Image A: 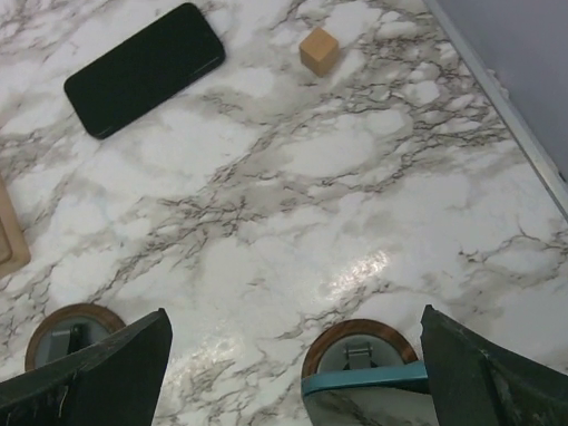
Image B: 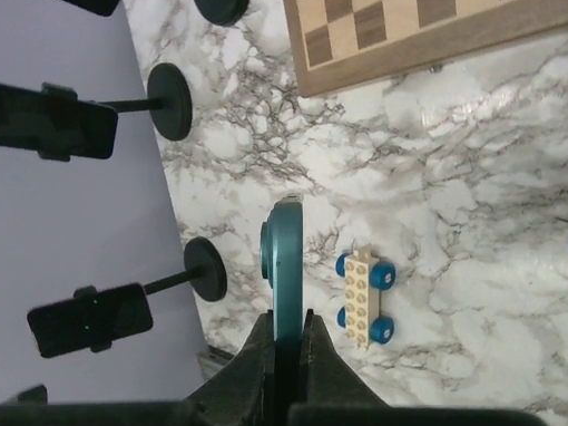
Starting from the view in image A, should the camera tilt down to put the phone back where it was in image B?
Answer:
no
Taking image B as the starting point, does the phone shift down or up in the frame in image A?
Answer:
up
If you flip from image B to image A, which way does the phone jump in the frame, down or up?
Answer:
up
